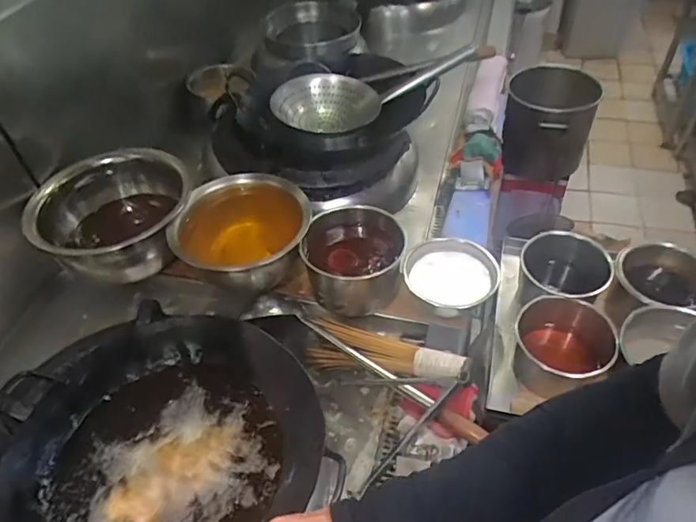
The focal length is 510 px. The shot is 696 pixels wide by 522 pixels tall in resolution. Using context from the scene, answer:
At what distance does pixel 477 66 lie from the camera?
1.277 meters

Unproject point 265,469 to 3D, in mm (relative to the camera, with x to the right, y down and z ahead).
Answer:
(-118, 297, 729)

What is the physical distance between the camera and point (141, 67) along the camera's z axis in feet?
4.764

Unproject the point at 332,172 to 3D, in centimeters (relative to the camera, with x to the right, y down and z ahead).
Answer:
(-3.4, -19.5, 112.0)

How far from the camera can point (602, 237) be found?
1952 mm

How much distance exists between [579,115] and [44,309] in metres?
1.491

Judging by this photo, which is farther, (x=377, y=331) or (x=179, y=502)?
(x=377, y=331)

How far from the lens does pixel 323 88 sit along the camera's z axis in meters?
1.277

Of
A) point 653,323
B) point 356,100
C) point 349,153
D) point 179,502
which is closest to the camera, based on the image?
point 179,502

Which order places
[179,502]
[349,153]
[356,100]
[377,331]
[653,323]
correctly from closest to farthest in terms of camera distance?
[179,502] → [653,323] → [377,331] → [349,153] → [356,100]

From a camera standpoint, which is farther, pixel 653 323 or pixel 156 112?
pixel 156 112

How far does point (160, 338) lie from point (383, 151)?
24.12 inches

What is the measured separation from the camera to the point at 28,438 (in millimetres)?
743

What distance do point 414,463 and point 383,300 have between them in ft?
1.134

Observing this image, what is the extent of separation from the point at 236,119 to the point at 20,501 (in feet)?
2.704

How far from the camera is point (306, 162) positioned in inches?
44.12

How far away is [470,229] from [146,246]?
69.8 centimetres

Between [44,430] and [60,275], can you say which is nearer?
[44,430]

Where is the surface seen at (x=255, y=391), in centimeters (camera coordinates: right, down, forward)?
(-14.6, 20.5, 80.5)

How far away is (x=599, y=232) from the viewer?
6.440ft

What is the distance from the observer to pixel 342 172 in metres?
1.126

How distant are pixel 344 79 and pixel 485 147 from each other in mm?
383

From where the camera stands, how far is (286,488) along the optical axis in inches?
28.03
